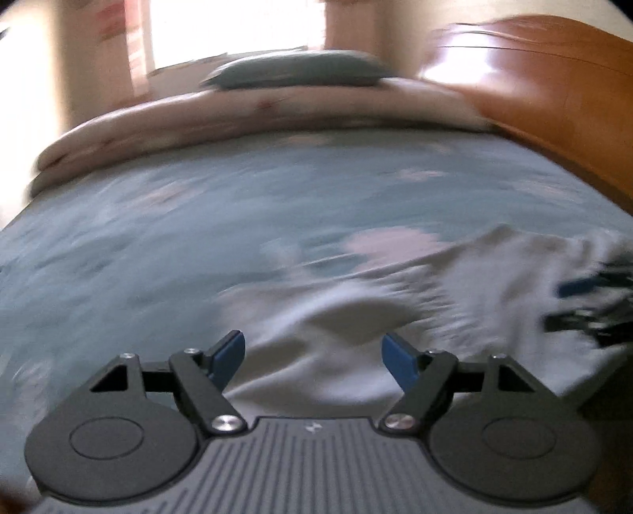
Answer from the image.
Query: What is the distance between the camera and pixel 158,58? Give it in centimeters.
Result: 177.5 cm
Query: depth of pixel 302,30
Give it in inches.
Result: 75.9 in
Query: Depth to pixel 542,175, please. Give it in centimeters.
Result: 63.2 cm
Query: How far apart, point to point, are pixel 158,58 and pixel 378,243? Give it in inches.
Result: 103.3 in
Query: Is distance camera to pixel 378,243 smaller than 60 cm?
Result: Yes
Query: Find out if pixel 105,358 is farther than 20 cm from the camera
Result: Yes
